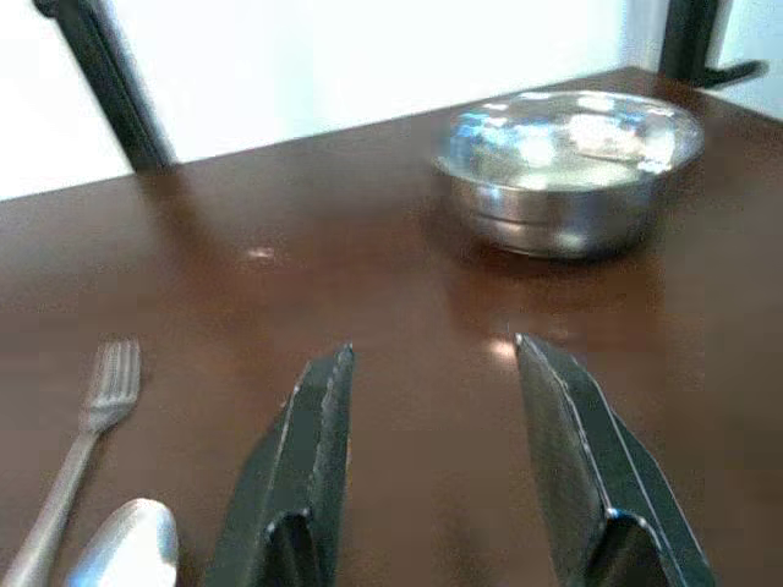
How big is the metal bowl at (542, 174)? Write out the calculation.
True span ≈ 12.1 cm
Opposite edges: (448, 174), (667, 174)
Span in pixels = 667 - 448 = 219 px
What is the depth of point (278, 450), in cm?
7.4
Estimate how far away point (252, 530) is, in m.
0.063
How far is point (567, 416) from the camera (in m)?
0.079
